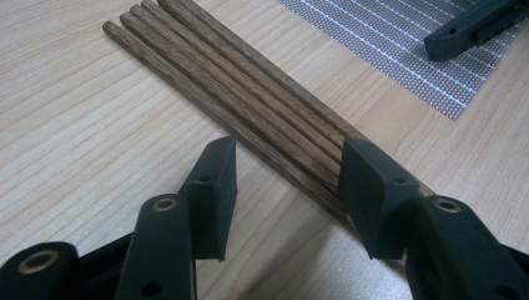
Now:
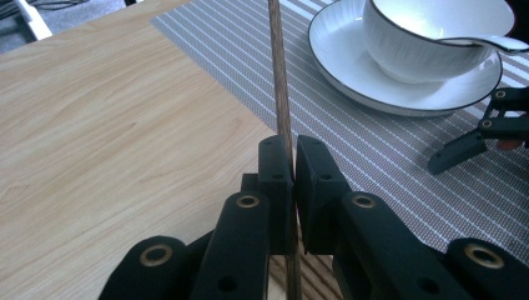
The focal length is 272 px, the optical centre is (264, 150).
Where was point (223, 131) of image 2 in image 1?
out of view
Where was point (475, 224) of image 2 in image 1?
[405, 16]
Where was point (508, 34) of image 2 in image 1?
out of view
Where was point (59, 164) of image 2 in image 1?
out of view
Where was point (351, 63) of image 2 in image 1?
out of view
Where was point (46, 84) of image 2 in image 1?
out of view
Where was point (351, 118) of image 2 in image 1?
out of view
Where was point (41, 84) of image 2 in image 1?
out of view
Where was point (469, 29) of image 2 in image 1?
out of view
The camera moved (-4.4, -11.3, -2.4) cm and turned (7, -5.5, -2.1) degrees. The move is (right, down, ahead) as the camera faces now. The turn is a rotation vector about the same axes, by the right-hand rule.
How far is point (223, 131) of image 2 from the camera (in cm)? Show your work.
In image 1: out of view, so can't triangulate
Depth by eye ≈ 23.9 cm
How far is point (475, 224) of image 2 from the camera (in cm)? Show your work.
In image 1: (405, 16)
Lens distortion: small
Corrected for the turn = (405, 16) rotated by (-7, 5.5, 2.1) degrees = (436, 55)
Shift in y = 55 - 224 = -169 px
Pixels from centre = 55 - 150 = -95 px
Depth = (focal length · move down - pixels from centre · move ahead) / shift = (272 · (-11.3) - (-95) · (-2.4)) / (-169) = (-3073.6 - 228) / (-169) = -3301.6 / (-169) = 19.5 cm
